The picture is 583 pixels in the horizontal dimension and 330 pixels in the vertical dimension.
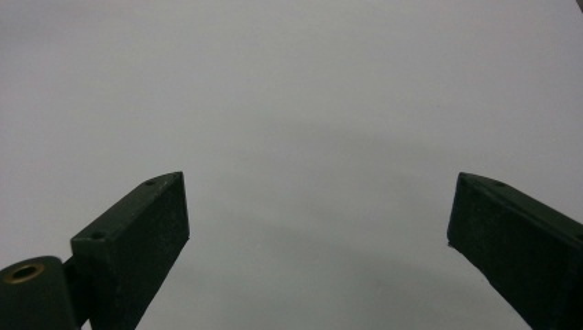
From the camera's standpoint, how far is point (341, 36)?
0.228 meters

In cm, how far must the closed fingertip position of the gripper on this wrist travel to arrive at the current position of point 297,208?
3.1

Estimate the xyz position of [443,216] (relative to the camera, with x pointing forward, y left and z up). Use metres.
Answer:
(0.137, -0.071, -0.023)

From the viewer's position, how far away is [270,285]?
0.393 ft

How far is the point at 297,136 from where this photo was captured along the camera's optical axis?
0.167m

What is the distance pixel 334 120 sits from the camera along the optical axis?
175 mm

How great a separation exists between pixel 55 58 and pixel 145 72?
74mm

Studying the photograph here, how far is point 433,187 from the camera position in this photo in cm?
14.7

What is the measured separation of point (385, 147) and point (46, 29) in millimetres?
281

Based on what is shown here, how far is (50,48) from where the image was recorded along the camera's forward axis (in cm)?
22.4

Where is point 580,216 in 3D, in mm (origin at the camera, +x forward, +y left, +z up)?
(136, -134, -23)

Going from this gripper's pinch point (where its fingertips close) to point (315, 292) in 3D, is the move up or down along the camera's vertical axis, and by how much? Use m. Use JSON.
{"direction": "down", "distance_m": 0.042}

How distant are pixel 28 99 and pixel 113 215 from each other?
183mm

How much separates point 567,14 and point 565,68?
0.257 ft

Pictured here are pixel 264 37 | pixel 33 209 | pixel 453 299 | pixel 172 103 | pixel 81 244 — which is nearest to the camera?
pixel 81 244

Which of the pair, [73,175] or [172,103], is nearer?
[73,175]

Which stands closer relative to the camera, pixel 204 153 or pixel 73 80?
pixel 204 153

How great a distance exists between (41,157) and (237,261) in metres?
0.126

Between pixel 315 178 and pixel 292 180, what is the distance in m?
0.012

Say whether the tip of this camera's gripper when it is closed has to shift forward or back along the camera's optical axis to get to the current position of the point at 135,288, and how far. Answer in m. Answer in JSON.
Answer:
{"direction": "back", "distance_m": 0.046}

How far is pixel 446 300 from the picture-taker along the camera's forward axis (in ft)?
0.380

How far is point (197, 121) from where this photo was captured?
0.175 m

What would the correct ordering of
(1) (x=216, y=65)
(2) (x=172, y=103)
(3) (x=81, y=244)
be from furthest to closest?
(1) (x=216, y=65)
(2) (x=172, y=103)
(3) (x=81, y=244)

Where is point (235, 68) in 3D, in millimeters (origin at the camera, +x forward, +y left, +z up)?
(206, 38, 68)

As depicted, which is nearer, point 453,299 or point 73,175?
point 453,299

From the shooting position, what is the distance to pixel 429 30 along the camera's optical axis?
0.761 feet

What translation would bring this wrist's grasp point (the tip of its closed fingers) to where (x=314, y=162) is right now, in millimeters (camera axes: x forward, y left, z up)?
(44, -3, 10)
